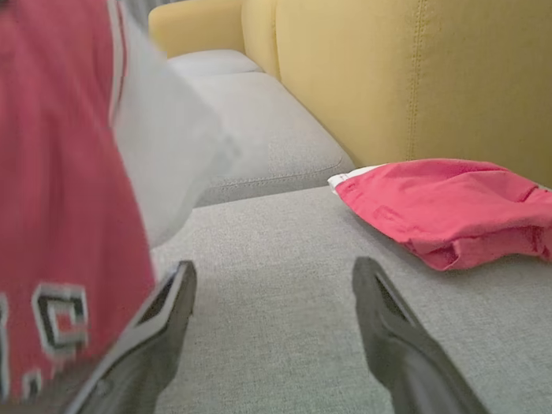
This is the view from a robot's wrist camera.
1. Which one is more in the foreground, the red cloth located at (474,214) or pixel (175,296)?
pixel (175,296)
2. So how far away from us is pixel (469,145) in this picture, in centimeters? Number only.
56.9
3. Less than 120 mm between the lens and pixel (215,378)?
No.
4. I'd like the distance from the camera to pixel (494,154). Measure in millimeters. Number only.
581
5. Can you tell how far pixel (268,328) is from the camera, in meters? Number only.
0.235
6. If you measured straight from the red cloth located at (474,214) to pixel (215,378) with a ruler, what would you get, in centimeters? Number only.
19.8
